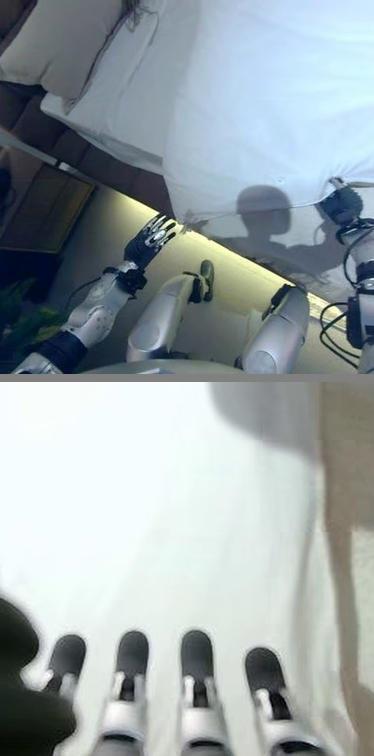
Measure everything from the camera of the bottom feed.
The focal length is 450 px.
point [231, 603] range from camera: 0.343 metres
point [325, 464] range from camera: 0.343 metres
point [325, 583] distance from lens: 0.343 metres
